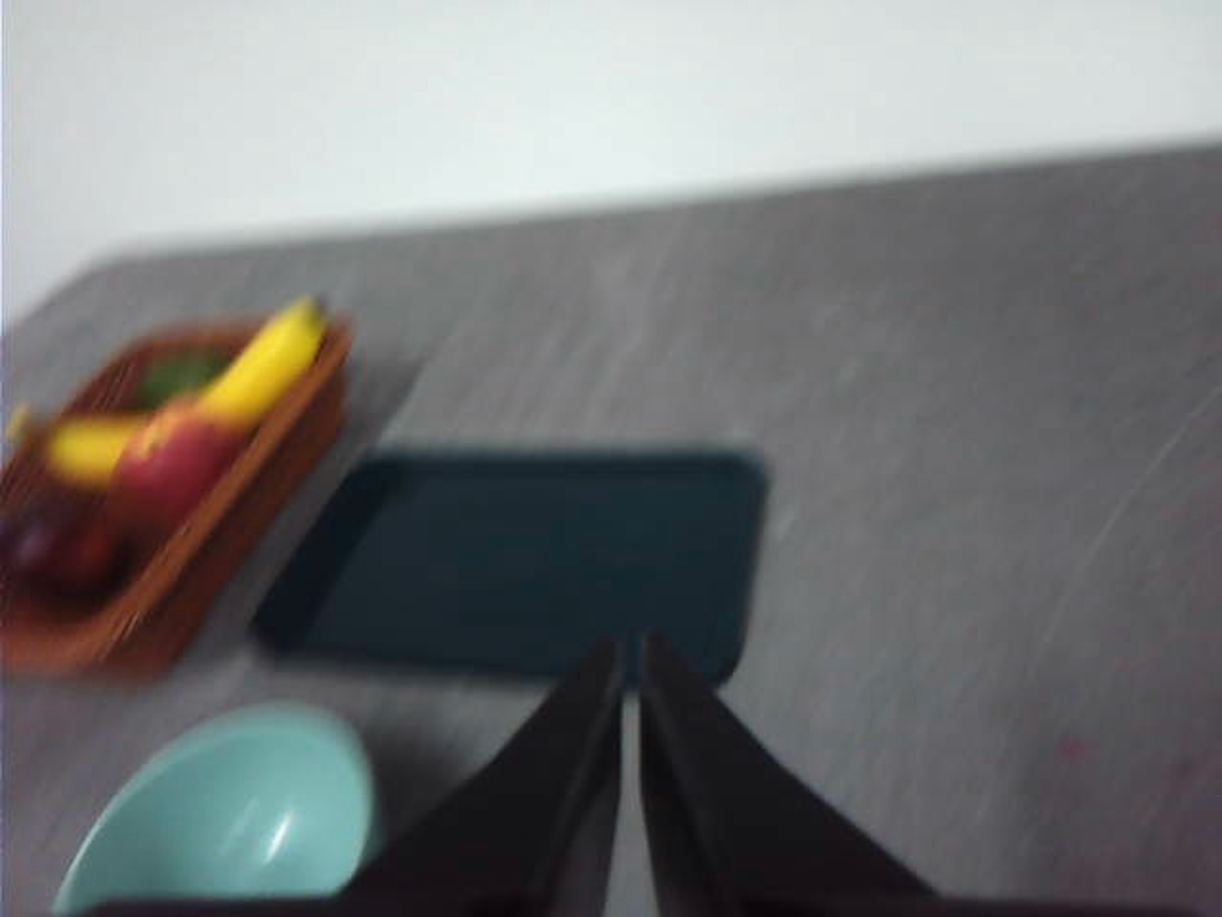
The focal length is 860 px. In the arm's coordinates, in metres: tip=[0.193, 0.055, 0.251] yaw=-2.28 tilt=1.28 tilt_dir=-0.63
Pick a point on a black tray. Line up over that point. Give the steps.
Black tray: pixel (537, 554)
Where the gripper would land: below the picture
Error right in the picture ≈ -0.107 m
Error up in the picture ≈ 0.256 m
Picture right, in the arm's axes = (cos(yaw), sin(yaw)) = (cos(-2.28), sin(-2.28)) = (-0.651, -0.759)
Picture up, in the arm's axes = (-sin(yaw), cos(yaw)) = (0.759, -0.651)
Move = error right · picture right + error up · picture up = -0.107 · (-0.651, -0.759) + 0.256 · (0.759, -0.651) = (0.264, -0.085) m
Target = tip + move = (0.193, 0.055) + (0.264, -0.085) = (0.457, -0.030) m
Length of the move = √(0.264² + (-0.085)²) = 0.277 m
Already lined up (within 0.02 m)? 0.277 ≥ 0.02, so no
